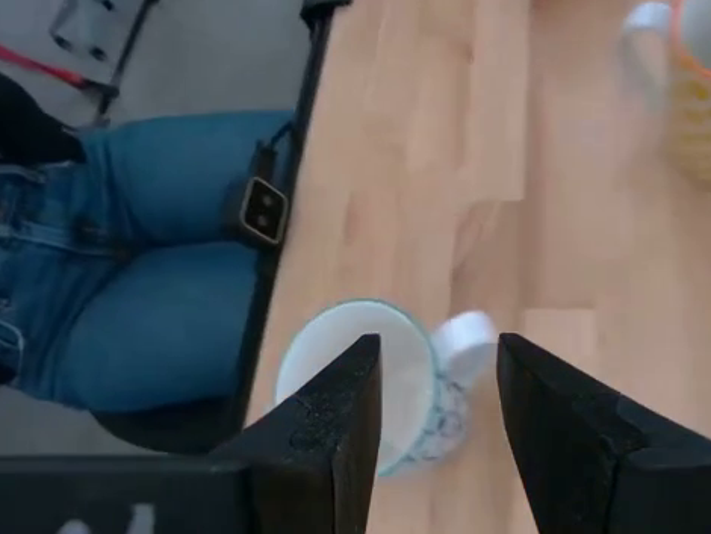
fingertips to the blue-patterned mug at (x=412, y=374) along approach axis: 90 mm.
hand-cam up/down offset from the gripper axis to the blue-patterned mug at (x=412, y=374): 64 mm down.
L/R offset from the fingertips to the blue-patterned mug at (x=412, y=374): 5 mm left.
